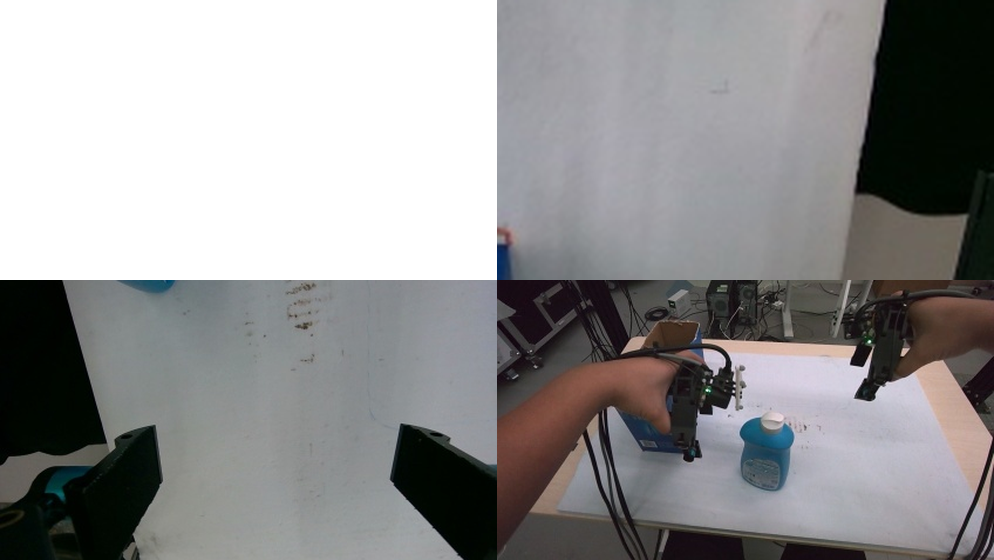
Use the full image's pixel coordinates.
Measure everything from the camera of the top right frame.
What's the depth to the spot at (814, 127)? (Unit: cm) 24.8 cm.
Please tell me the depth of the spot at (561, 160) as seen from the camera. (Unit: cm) 22.0 cm.
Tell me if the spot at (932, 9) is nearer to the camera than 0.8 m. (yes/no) Yes.
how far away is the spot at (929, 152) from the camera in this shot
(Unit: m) 0.362 m.
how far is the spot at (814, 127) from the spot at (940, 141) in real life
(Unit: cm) 13.7 cm.
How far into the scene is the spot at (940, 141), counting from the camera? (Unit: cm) 36.0 cm.
